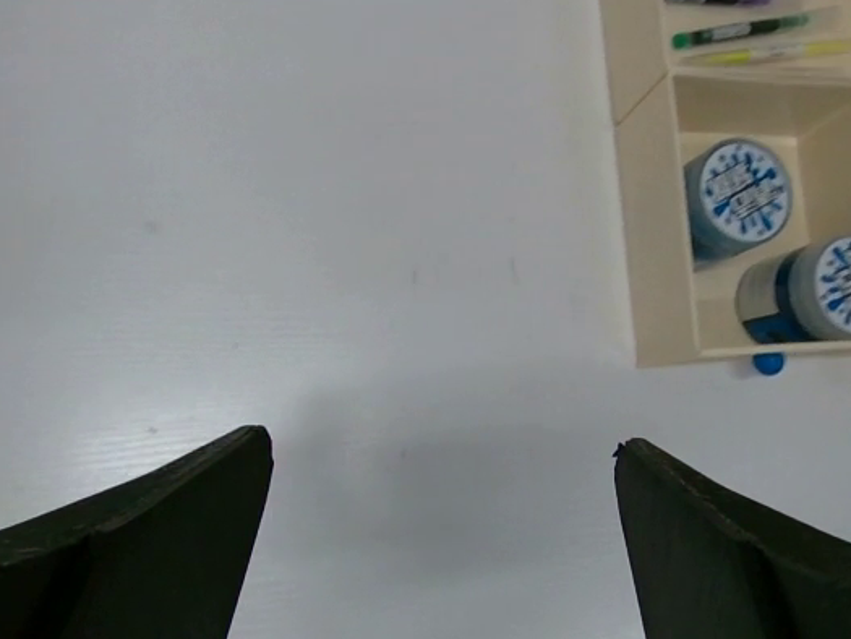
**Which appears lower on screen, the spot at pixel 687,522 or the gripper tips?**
The spot at pixel 687,522

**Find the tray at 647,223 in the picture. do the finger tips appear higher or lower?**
Lower

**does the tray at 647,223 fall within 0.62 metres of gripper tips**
Yes

